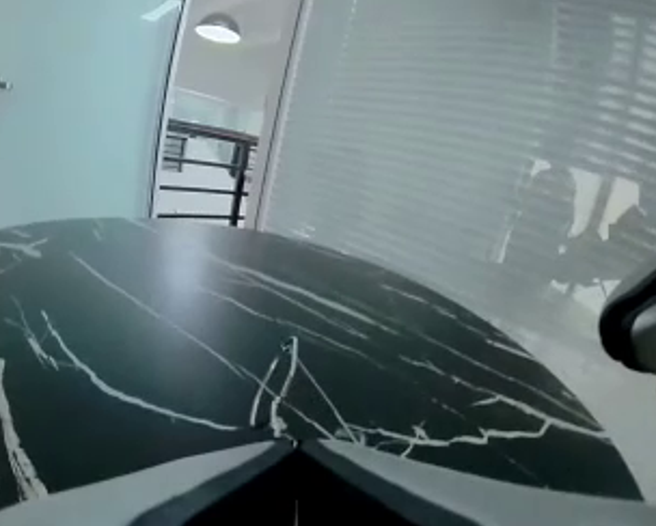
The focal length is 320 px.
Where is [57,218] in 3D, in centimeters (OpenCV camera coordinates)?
(-122.9, -22.5, 121.0)

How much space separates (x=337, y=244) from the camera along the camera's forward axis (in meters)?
0.76

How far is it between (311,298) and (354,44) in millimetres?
628

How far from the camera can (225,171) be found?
2.17 meters

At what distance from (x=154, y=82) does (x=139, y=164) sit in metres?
0.41

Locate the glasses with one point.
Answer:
(281, 389)

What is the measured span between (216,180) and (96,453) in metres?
2.22

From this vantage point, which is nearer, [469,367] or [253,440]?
[253,440]

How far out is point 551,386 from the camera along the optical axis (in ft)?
1.07

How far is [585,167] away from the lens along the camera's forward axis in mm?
444

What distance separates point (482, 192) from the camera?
0.55 m

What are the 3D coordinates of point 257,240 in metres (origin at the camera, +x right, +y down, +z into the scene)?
(-0.125, -0.042, 0.576)

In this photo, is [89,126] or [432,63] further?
[89,126]

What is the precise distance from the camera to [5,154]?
3.112ft

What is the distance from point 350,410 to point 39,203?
63.34 inches

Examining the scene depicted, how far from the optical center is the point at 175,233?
1.645 feet

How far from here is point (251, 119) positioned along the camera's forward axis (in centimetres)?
221.1

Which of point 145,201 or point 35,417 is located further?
point 145,201
